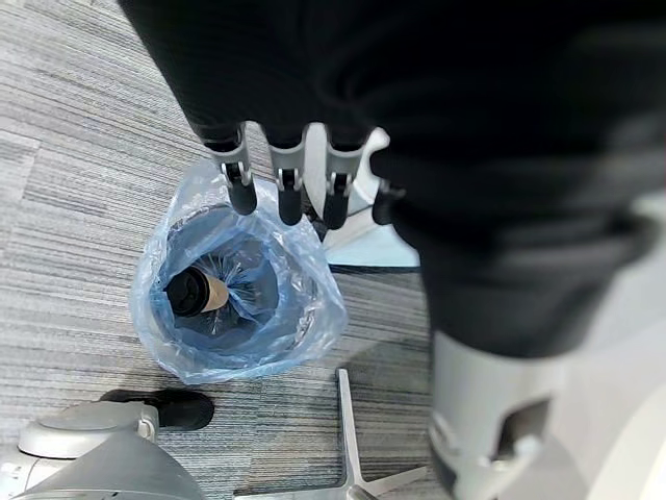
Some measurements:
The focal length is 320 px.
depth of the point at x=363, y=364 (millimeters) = 744
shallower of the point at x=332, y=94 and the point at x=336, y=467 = point at x=332, y=94
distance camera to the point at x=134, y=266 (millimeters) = 571
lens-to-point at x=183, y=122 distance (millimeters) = 635
